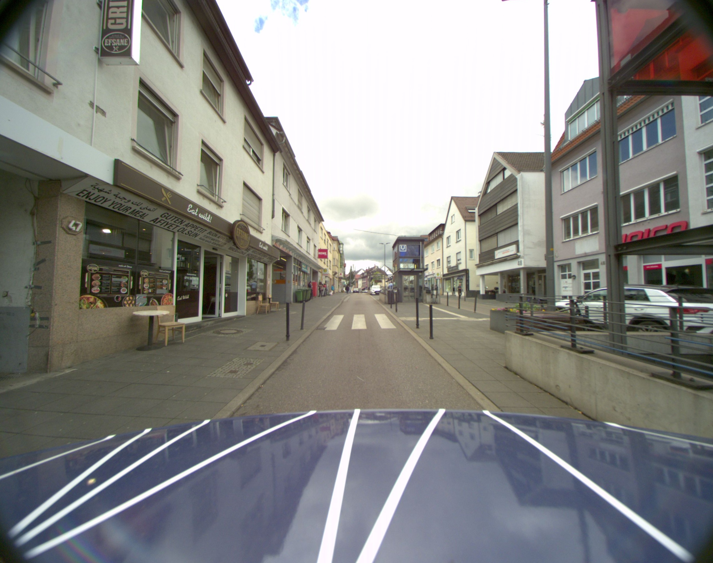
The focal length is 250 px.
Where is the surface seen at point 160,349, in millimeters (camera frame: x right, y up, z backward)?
(-4527, -1491, -5737)

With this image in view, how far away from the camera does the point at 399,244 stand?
62.3ft

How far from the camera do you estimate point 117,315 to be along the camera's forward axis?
488cm

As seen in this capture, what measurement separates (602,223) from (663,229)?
2.84 m

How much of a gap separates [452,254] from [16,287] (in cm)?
3569

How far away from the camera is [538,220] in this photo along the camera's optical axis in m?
19.2

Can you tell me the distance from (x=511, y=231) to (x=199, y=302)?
75.2 feet

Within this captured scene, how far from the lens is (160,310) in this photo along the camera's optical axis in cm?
599

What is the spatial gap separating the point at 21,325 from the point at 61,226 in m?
1.59

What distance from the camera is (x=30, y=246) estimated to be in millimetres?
3797

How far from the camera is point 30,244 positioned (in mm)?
3784

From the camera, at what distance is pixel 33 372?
3717 mm

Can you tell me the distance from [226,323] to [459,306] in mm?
15248

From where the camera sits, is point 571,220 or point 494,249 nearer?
point 571,220

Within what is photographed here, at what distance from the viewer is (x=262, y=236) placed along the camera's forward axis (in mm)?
12137

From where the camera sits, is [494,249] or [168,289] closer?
[168,289]

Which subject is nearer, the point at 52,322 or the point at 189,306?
the point at 52,322

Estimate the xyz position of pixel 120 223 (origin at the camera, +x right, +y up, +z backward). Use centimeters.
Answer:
(-473, 122, -498)

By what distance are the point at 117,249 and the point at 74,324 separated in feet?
12.2

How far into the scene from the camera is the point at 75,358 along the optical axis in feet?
13.7

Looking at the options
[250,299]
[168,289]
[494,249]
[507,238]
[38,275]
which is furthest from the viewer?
[494,249]

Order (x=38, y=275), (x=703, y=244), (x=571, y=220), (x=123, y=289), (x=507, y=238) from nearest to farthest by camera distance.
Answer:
1. (x=703, y=244)
2. (x=38, y=275)
3. (x=123, y=289)
4. (x=571, y=220)
5. (x=507, y=238)

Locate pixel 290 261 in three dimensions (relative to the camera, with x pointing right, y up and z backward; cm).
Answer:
(-479, 158, -1766)
